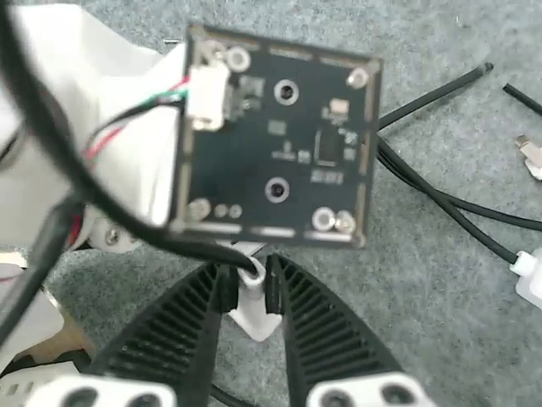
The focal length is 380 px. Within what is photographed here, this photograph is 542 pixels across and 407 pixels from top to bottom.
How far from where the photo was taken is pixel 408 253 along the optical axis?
204mm

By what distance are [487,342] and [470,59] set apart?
155 millimetres

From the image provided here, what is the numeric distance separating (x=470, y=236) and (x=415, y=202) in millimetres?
33

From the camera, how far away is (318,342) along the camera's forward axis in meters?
0.09

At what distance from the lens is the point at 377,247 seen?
0.20 m

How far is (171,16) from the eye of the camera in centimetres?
24.3

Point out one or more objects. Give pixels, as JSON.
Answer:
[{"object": "small white plug", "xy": [252, 315]}]

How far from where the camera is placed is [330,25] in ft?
0.76

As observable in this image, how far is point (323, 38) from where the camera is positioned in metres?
0.23

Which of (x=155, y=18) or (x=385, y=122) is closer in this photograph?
(x=385, y=122)

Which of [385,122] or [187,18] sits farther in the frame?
[187,18]

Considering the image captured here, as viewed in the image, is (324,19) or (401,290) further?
(324,19)

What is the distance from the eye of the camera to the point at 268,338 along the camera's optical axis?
0.20 meters

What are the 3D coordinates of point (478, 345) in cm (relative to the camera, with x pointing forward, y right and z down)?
(19.4, 10.6, 7.4)

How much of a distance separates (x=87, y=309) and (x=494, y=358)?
8.20 inches

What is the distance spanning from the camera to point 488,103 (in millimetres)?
217

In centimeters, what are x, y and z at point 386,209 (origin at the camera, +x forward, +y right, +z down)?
(20.9, 6.5, 0.6)

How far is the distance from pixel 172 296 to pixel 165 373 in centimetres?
2.4
